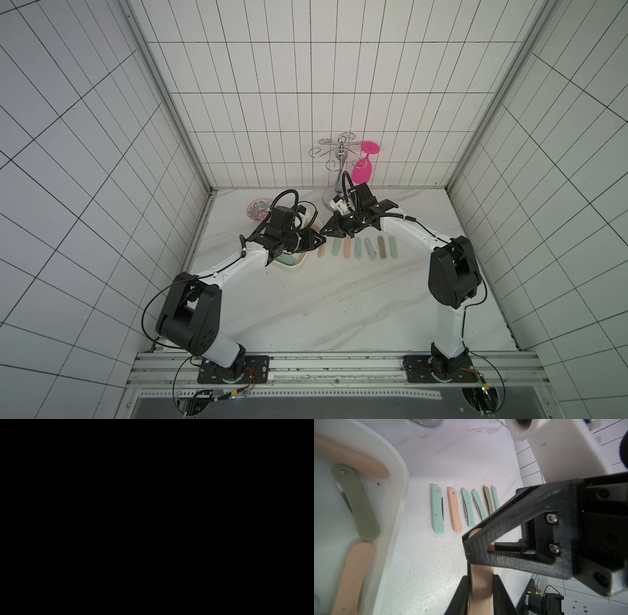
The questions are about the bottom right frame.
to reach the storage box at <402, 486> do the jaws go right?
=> No.
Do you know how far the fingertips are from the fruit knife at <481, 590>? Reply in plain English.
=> The straight-line distance between the gripper tips and the fruit knife at <481, 590> is 1.2 centimetres.
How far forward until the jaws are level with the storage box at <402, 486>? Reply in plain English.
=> For the fingertips to be even with the storage box at <402, 486>, the arm must advance 8.2 centimetres.
